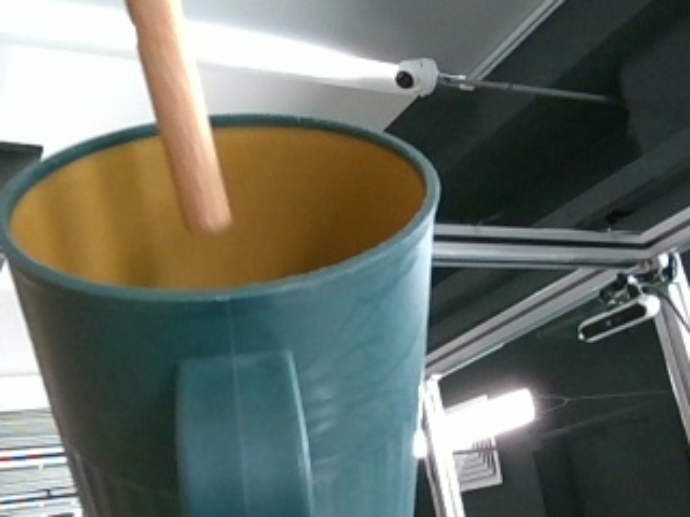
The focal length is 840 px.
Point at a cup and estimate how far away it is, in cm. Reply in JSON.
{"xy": [229, 373], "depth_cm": 12.5}
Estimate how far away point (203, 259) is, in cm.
19.1
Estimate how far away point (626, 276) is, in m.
1.057
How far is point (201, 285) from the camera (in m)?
0.194
